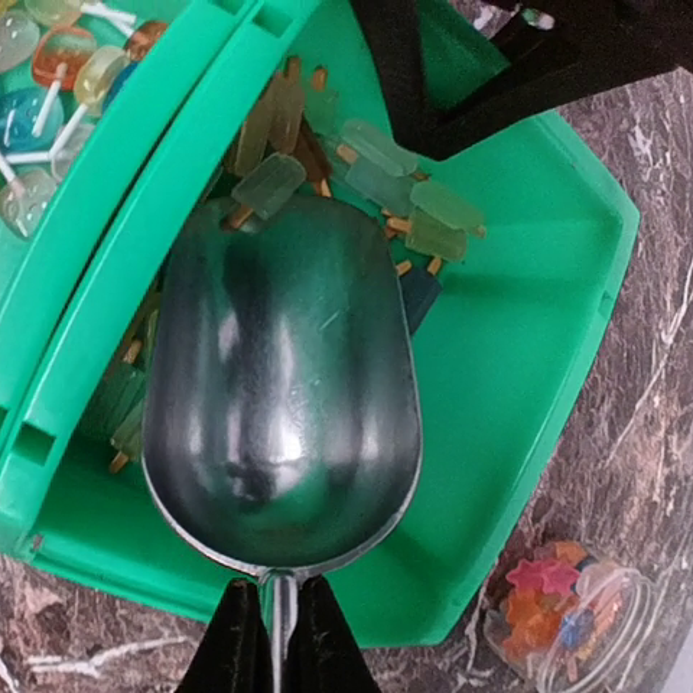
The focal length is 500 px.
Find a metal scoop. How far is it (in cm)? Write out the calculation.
Pixel: (282, 446)
Opposite edges: (145, 443), (420, 443)
Span in pixels = 420 - 145 = 275 px
Actual span ~ 5.6 cm
Distance from the camera = focal length * actual span / span in pixels = 500 * 5.6 / 275 = 10.2 cm
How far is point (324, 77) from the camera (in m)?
0.124
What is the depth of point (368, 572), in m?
0.144
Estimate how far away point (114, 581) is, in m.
0.120
